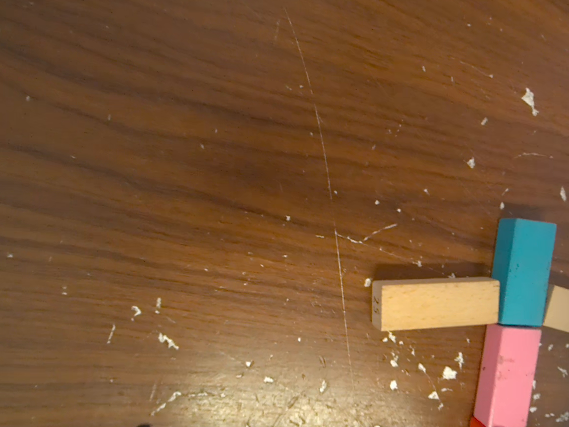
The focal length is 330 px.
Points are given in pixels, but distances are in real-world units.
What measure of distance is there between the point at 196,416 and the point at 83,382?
0.189 feet

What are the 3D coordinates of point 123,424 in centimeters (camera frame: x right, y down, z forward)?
(-8.2, 10.1, 17.2)

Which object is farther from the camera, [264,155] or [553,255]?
[553,255]

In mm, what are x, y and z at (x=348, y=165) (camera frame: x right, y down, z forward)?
(36, -24, 185)

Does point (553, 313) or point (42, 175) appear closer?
point (42, 175)

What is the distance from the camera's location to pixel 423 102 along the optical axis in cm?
19.0

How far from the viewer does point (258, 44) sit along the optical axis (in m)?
0.18

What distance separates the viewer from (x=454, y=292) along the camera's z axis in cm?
18.0

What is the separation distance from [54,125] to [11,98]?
0.02 meters

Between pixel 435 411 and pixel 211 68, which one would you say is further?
pixel 435 411

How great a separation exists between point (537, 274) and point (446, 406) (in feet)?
0.31

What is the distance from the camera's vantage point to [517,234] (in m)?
0.18

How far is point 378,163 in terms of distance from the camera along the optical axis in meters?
0.19

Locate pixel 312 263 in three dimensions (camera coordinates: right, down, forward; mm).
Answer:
(16, 27, 184)

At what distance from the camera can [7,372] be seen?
165 mm

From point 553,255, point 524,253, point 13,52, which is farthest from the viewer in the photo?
point 553,255

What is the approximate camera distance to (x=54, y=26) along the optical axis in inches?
6.51

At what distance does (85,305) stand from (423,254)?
181 millimetres

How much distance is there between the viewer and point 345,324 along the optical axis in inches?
7.36

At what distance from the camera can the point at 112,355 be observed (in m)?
0.17

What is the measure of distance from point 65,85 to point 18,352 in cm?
11.8

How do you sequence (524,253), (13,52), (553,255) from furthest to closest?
(553,255) > (524,253) > (13,52)

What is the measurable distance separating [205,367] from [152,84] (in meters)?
0.14
